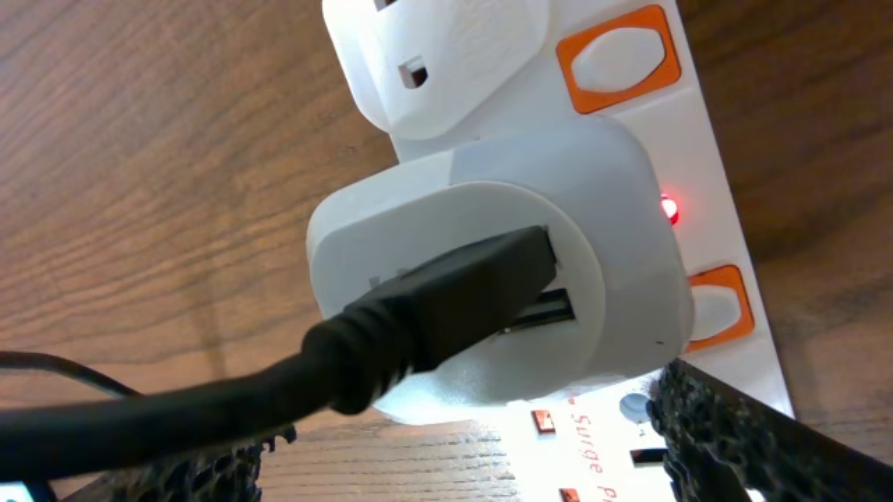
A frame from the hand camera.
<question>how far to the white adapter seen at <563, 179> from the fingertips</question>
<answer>around 56 mm</answer>
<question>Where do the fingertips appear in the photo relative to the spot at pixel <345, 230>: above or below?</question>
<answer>below</answer>
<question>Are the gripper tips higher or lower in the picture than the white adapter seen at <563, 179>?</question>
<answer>lower</answer>
